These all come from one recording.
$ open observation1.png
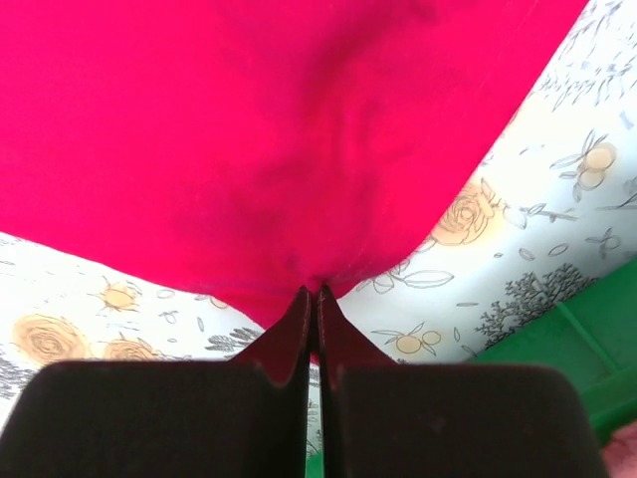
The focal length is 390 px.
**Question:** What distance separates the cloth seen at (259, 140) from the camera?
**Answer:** Around 13.9 cm.

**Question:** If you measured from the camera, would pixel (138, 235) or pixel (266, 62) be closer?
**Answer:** Pixel (266, 62) is the nearer one.

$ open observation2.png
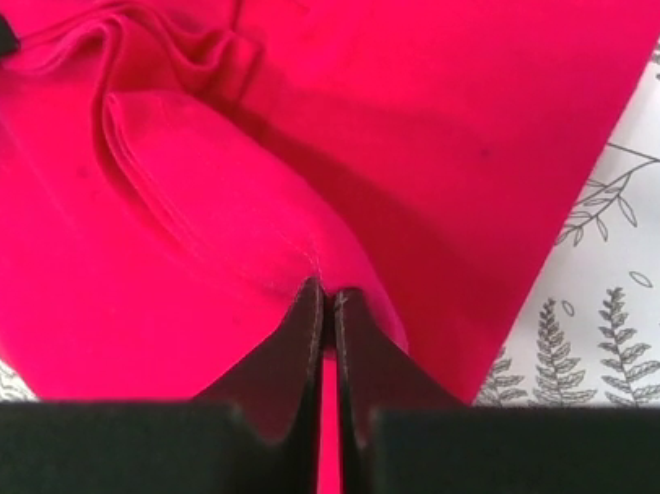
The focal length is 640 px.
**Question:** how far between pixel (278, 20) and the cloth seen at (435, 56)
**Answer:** I'd say 6.1 cm.

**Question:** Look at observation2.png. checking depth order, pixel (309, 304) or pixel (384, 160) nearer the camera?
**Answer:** Closer: pixel (309, 304)

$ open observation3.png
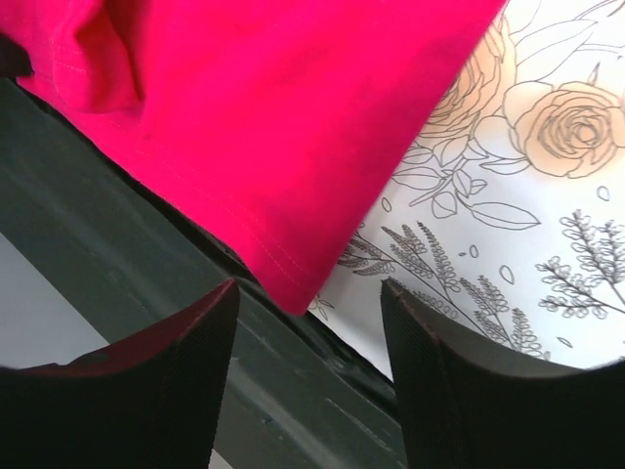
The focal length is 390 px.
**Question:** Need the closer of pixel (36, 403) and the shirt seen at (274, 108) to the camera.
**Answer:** It looks like pixel (36, 403) is nearer.

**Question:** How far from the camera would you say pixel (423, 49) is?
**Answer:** Close to 11.8 cm.

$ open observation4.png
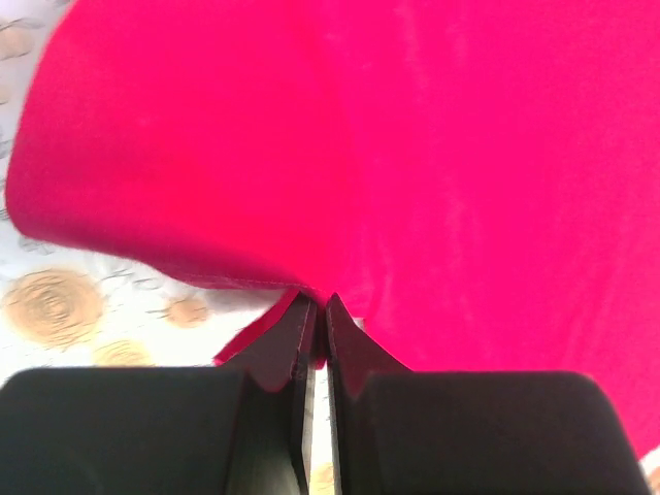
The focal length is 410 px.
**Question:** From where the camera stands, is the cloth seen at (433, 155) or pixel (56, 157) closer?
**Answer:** Pixel (56, 157) sits closer.

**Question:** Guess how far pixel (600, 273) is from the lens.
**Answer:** About 31.7 cm.

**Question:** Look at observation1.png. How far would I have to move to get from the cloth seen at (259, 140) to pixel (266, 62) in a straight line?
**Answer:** The distance is about 2.6 cm.

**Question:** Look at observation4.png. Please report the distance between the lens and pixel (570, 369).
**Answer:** Pixel (570, 369) sits about 35.0 cm away.

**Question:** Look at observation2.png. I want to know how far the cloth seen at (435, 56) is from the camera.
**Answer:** Approximately 19.8 cm.

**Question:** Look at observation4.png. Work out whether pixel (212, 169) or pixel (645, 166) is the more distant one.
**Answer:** I'd go with pixel (645, 166).

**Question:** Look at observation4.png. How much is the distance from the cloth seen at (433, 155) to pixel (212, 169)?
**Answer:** Close to 11.7 cm.

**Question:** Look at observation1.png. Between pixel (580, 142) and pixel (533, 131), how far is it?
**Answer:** I'd say 1.7 cm.

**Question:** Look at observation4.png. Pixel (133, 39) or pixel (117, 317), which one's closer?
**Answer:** Pixel (133, 39) sits closer.

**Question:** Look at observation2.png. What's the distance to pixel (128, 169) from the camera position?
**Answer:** Approximately 18.8 cm.

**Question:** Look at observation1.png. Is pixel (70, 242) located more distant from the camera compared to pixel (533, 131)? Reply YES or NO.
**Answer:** YES.

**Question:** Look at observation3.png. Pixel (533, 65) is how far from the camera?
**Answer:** The camera is 10.9 cm from pixel (533, 65).

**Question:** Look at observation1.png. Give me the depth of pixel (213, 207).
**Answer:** I'd say 15.3 cm.

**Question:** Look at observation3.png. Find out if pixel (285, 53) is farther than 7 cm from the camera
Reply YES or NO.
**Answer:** YES.

